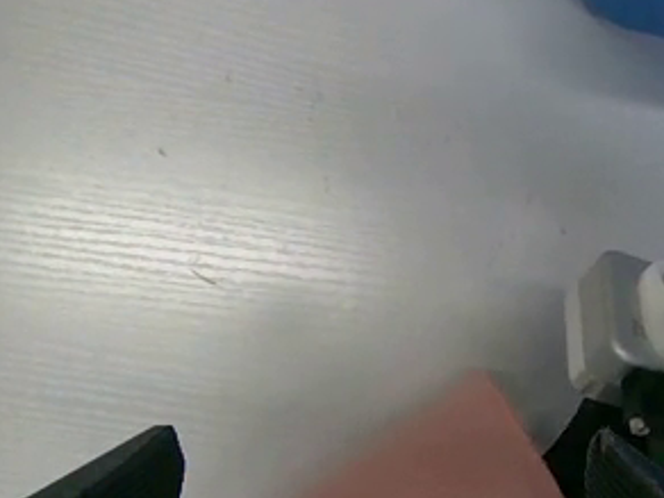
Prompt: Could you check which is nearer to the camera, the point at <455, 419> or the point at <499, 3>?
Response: the point at <455, 419>

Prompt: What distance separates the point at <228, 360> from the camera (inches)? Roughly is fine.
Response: 16 inches

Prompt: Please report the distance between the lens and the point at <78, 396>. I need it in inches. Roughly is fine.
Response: 16 inches

